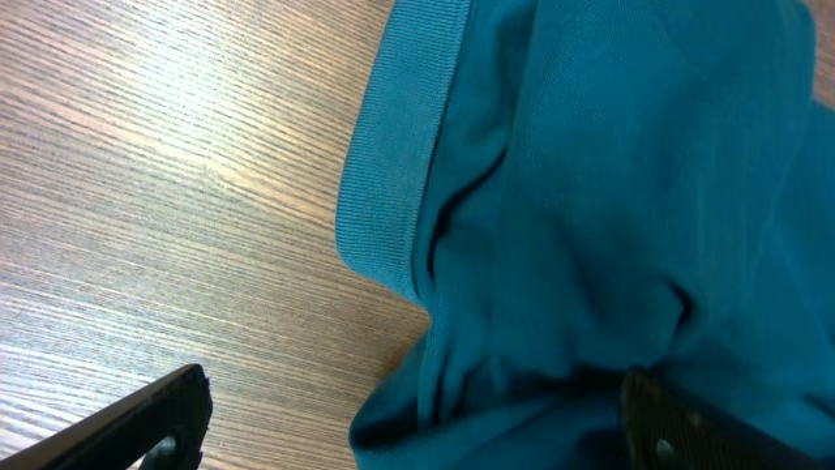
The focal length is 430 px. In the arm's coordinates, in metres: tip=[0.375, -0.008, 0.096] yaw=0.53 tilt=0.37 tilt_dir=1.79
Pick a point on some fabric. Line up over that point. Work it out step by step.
Fabric: at (587, 195)
Spot straight below the gripper: (392, 297)
Gap right in the picture ≈ 0.067 m
Gap up in the picture ≈ 0.043 m
Picture right, in the arm's axes = (cos(yaw), sin(yaw)) = (cos(0.53), sin(0.53)) = (0.863, 0.506)
Picture up, in the arm's axes = (-sin(yaw), cos(yaw)) = (-0.506, 0.863)
Move = gap right * picture right + gap up * picture up = 0.067 * (0.863, 0.506) + 0.043 * (-0.506, 0.863) = (0.036, 0.071) m
Target = tip + move = (0.375, -0.008) + (0.036, 0.071) = (0.411, 0.063) m
Length of the move = sqrt(0.036^2 + 0.071^2) = 0.080 m
Lined up already (within 0.02 m)? 0.080 >= 0.02, so no
